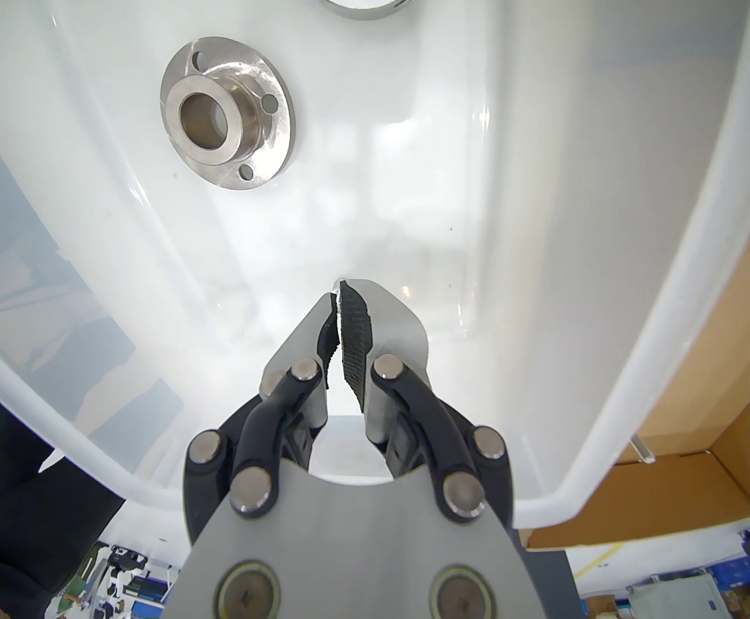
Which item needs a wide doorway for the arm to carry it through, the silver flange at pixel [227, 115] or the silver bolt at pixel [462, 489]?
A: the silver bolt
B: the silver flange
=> B
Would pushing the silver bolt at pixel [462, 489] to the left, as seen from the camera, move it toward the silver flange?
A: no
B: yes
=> B
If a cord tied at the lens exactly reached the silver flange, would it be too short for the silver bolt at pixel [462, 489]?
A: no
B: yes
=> A
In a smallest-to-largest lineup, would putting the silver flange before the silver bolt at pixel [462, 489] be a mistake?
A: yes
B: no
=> A
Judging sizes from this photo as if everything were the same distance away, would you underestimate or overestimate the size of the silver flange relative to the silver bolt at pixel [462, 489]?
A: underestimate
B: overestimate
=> A
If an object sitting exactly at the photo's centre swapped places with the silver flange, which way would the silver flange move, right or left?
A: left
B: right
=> B
